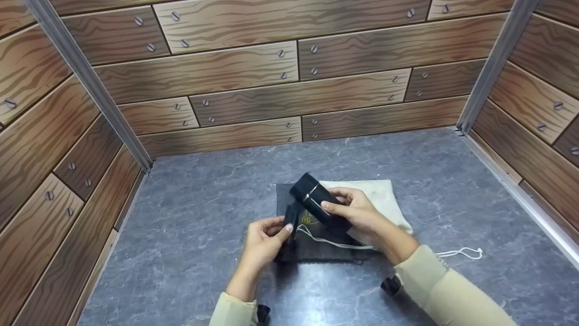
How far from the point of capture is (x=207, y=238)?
66.7cm

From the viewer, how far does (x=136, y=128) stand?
0.854 meters

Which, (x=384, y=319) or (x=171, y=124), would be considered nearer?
(x=384, y=319)

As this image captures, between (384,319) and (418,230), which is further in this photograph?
(418,230)

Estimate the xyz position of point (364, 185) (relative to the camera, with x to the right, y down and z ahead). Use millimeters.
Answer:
(226, 75, 662)

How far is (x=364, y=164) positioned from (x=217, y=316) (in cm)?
59.2

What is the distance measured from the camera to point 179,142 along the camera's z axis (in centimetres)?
90.0

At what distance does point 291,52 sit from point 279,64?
4.8cm

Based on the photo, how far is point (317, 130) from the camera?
0.901 metres

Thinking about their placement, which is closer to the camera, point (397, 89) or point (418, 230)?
point (418, 230)

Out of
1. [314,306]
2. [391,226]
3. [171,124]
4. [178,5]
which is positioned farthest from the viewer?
[171,124]

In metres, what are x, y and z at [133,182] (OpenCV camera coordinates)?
(-0.519, 0.087, 0.869)

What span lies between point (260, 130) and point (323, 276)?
0.524 meters

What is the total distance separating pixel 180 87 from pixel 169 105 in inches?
3.05

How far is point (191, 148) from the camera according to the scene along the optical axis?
0.916m

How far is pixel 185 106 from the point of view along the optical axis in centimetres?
80.0

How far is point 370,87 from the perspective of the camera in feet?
2.613

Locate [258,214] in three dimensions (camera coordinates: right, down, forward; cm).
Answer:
(-6.3, 16.2, 70.3)

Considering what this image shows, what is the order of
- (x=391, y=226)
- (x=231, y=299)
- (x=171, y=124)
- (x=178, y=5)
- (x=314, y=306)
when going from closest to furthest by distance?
(x=231, y=299)
(x=391, y=226)
(x=314, y=306)
(x=178, y=5)
(x=171, y=124)

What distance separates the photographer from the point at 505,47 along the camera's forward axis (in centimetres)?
71.3

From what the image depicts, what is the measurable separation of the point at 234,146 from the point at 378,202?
1.761 feet

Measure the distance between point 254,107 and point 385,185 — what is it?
469 millimetres

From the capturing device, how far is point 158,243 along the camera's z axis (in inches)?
26.54
